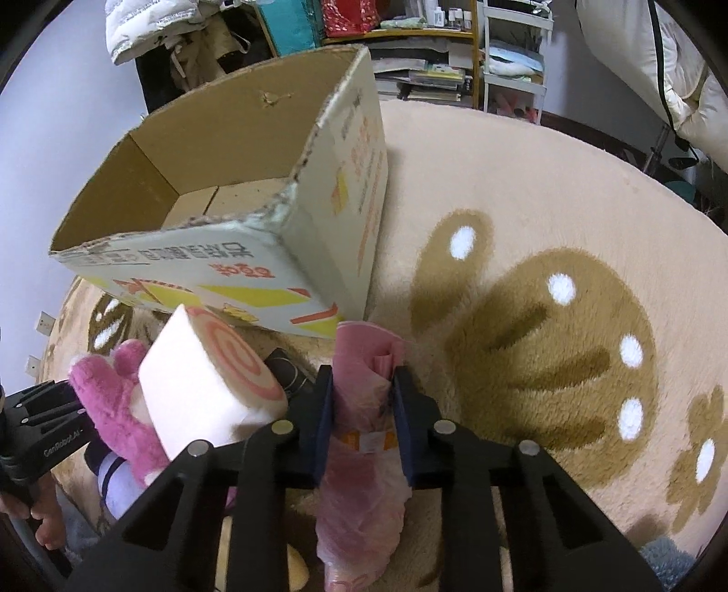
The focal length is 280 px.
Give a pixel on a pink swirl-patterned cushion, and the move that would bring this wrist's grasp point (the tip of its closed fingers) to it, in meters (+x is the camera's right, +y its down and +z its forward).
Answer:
(205, 387), offset (-0.061, -0.004, -0.037)

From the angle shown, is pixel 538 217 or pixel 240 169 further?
pixel 240 169

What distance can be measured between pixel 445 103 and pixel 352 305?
0.959 metres

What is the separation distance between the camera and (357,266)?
0.442 ft

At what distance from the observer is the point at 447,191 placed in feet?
0.654

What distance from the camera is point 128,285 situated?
0.136 metres

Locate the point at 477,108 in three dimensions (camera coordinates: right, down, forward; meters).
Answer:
(0.374, -0.634, 0.700)

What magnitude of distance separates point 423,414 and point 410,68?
99.4cm

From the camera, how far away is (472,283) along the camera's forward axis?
0.163 m

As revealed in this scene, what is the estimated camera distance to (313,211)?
79mm

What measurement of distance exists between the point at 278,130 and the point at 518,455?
234mm

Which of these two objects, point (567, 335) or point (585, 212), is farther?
point (585, 212)

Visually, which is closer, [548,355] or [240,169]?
[548,355]

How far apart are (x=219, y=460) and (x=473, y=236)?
0.186 m

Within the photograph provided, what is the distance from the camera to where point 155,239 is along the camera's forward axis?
0.239ft

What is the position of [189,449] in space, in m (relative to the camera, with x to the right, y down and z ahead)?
(-0.050, 0.043, 0.062)

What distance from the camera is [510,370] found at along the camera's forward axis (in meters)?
0.137

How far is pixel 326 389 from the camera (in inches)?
3.89
